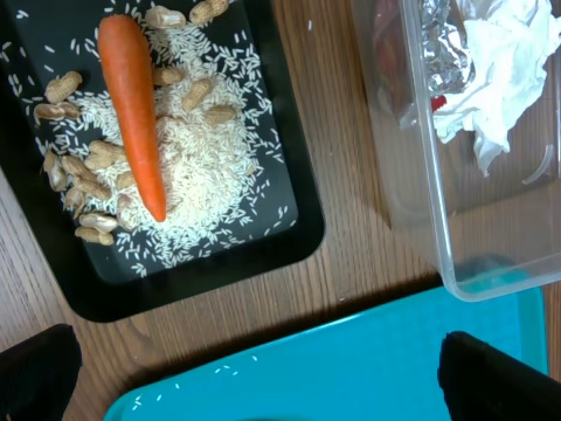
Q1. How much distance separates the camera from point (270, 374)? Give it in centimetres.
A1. approximately 34 centimetres

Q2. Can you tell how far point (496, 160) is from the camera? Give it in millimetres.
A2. approximately 331 millimetres

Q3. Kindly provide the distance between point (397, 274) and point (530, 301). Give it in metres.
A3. approximately 0.13 metres

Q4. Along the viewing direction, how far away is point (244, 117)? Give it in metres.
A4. approximately 0.28 metres

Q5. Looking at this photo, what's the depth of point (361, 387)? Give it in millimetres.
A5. approximately 365 millimetres

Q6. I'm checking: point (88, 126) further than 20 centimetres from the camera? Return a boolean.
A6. true

